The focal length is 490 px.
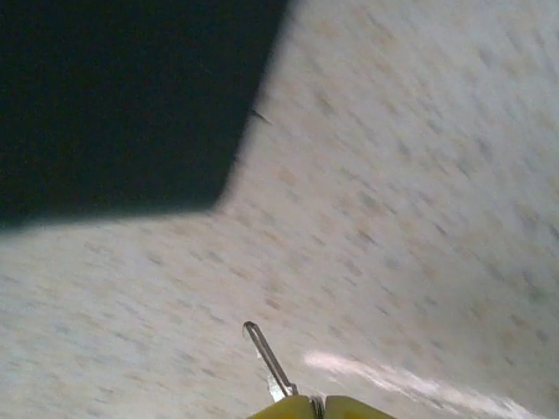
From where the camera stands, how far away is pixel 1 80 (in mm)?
88

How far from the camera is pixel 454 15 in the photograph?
108 mm

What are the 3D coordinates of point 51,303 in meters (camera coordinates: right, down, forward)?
(-0.105, 0.043, 0.227)

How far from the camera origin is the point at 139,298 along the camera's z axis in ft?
0.608

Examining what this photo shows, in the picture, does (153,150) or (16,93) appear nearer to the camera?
(16,93)

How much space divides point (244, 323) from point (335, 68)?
0.081 m

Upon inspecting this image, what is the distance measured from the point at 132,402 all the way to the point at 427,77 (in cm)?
16.4

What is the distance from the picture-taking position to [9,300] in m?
0.253

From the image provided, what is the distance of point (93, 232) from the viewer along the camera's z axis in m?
0.201

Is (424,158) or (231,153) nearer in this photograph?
(424,158)

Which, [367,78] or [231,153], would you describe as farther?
[231,153]

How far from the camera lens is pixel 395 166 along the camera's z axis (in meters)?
0.119

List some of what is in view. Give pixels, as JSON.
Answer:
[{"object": "key", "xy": [268, 362]}]

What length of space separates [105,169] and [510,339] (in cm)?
9.9

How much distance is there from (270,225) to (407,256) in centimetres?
4.4

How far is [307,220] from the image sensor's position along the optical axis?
0.445 ft

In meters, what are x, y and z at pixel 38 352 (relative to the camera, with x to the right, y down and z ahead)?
(-0.117, 0.070, 0.238)

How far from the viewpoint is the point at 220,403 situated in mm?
162
